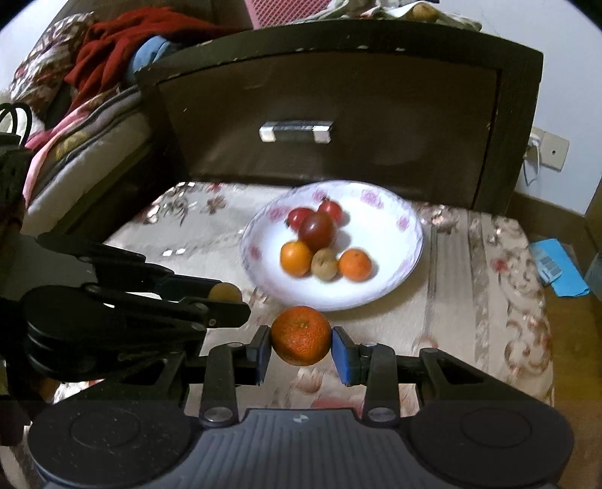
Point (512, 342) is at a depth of 19.0 centimetres.
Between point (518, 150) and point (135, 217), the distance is 54.7 centimetres.
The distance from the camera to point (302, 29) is 21.4 centimetres.
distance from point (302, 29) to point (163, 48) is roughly 29.5 centimetres
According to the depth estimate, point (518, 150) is 21.8 centimetres from the camera.
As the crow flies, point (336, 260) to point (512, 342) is 18.4 centimetres.
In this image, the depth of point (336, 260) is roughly 25.7 centimetres.
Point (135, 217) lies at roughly 39.8 centimetres from the camera.
